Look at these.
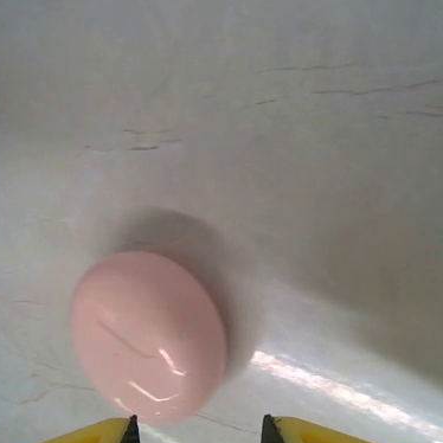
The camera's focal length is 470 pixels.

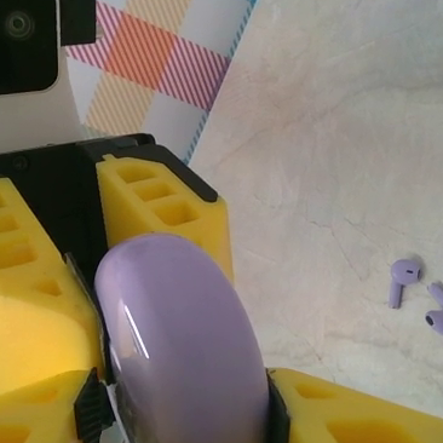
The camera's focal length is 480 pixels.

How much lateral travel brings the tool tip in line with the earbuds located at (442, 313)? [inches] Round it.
6 right
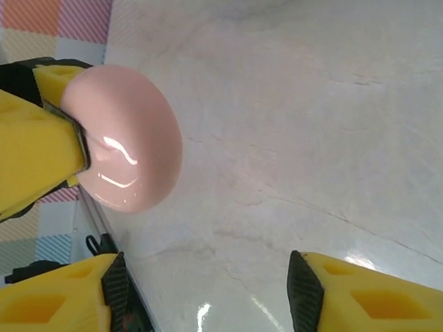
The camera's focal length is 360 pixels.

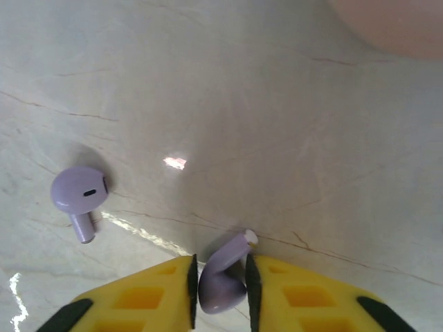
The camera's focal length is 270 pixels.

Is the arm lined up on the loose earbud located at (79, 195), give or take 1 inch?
No
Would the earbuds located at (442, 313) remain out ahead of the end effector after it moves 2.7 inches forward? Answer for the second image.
Yes
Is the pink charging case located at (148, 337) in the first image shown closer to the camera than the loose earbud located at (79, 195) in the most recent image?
No
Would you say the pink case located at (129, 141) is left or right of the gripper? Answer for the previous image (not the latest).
left
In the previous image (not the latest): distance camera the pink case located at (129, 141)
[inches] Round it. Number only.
4
